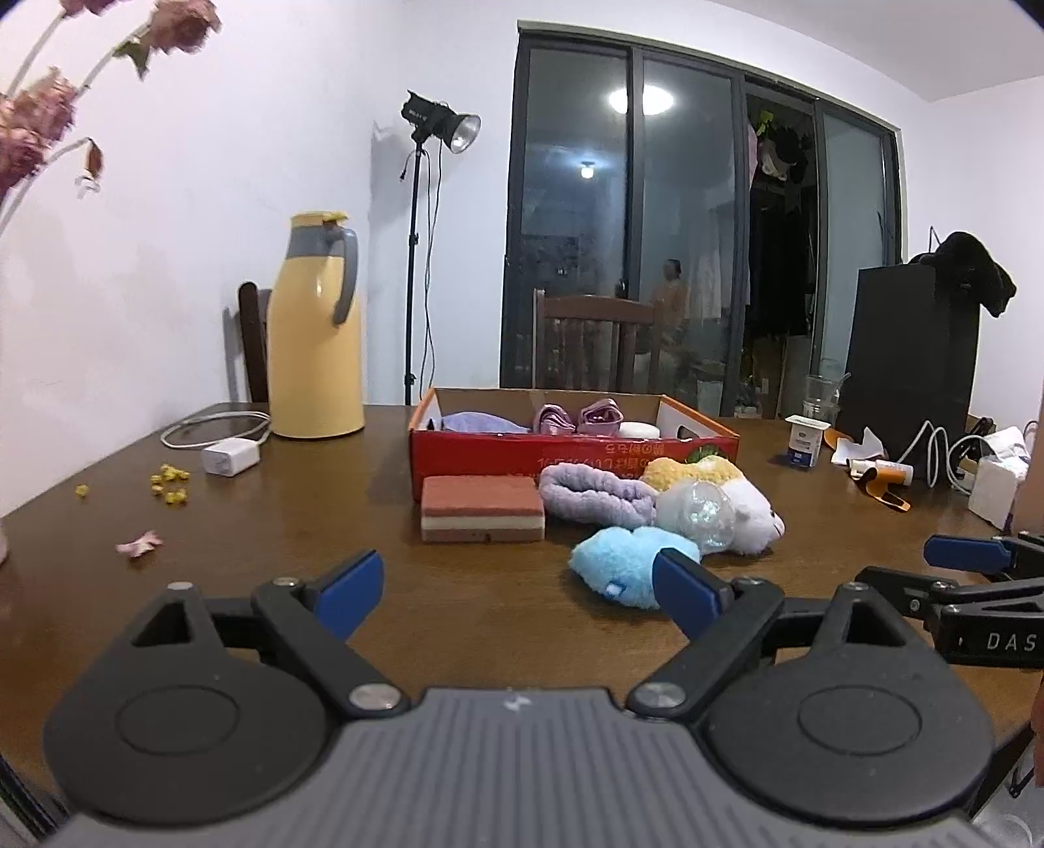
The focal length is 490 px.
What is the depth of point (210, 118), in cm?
63.0
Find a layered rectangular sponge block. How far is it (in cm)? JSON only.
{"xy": [458, 507], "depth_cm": 38.2}
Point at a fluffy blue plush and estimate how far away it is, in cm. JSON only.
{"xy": [614, 560], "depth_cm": 31.0}
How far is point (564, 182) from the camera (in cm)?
209.4
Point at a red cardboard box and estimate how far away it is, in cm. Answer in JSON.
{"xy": [436, 451], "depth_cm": 44.1}
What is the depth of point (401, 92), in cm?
179.4
